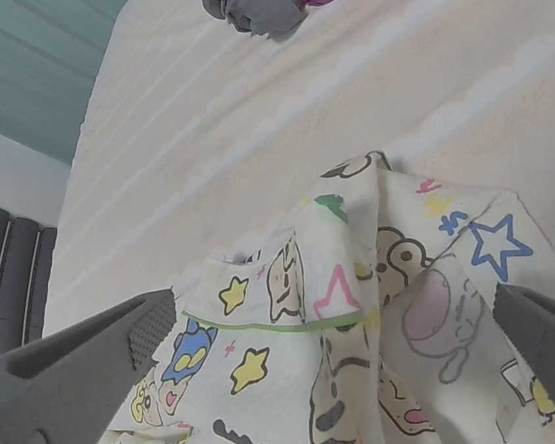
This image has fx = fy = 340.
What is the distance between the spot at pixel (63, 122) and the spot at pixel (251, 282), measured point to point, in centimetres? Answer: 222.0 cm
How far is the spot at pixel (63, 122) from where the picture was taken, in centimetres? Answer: 188.4 cm
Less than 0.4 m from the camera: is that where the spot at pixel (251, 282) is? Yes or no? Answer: yes
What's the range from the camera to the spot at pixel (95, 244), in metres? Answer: 0.439 m
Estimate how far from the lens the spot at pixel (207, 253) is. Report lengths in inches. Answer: 10.0 in
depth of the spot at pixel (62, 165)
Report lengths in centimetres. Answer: 212.4 cm
